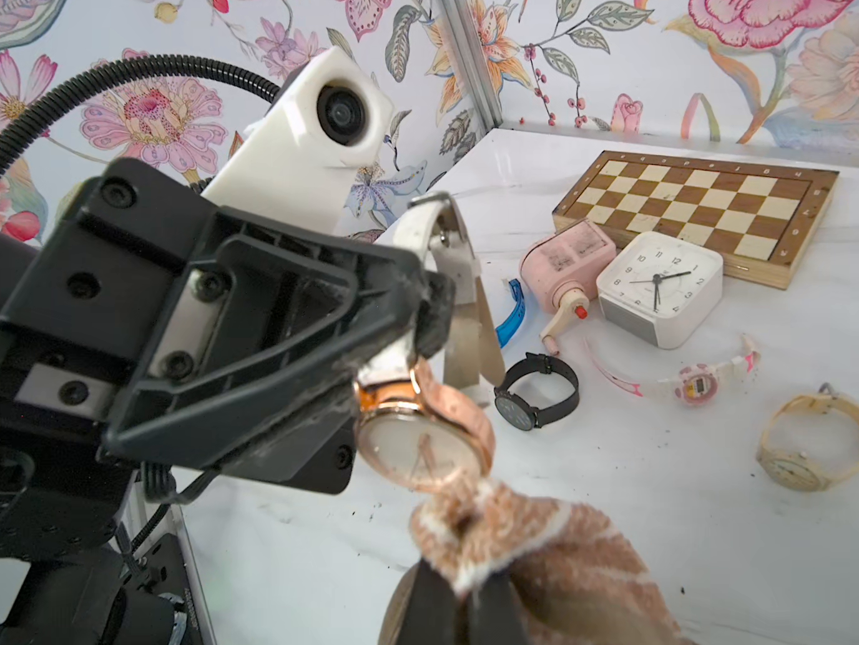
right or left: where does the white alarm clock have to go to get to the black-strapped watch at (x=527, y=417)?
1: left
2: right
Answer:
1
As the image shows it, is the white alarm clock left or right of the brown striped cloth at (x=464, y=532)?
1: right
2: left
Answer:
1
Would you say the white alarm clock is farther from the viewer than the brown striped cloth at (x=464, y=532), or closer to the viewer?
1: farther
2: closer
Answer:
1
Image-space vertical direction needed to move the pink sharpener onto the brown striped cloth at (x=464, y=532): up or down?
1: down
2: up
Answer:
1
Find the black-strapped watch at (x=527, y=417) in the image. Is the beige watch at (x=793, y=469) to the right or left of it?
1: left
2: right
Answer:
2
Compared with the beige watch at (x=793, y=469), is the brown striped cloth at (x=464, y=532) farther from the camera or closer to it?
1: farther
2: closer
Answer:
2
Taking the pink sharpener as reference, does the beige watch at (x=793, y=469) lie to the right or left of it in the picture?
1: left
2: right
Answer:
2
